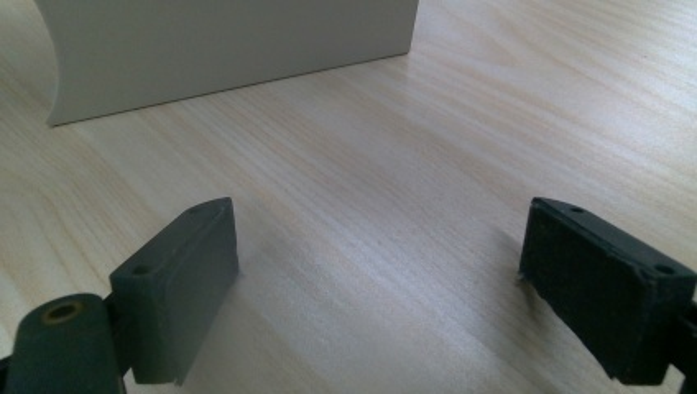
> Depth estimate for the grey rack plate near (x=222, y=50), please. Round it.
Maybe 14 cm.
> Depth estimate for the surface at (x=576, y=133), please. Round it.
Maybe 13 cm.
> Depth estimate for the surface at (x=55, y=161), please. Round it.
Maybe 13 cm.
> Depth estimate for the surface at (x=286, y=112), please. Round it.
Maybe 14 cm.
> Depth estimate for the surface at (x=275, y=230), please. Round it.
Maybe 11 cm.
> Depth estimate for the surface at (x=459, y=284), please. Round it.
Maybe 11 cm.
